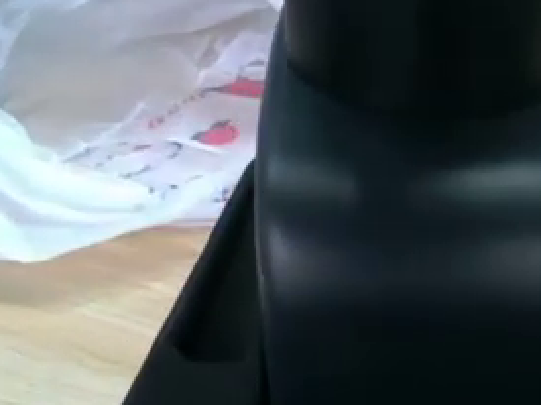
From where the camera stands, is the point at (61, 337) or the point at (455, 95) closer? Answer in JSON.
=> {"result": "point at (455, 95)"}
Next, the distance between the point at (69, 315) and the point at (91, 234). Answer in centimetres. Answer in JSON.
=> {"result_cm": 4.2}
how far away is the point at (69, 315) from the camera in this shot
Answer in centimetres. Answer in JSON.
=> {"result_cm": 33.5}
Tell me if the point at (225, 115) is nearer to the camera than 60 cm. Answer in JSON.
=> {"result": true}
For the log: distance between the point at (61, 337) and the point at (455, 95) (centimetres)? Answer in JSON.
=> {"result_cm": 29.8}
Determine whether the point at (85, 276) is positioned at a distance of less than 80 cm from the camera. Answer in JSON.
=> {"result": true}
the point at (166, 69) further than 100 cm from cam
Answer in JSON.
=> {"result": false}
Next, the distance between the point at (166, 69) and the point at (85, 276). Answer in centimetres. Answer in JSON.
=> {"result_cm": 26.4}
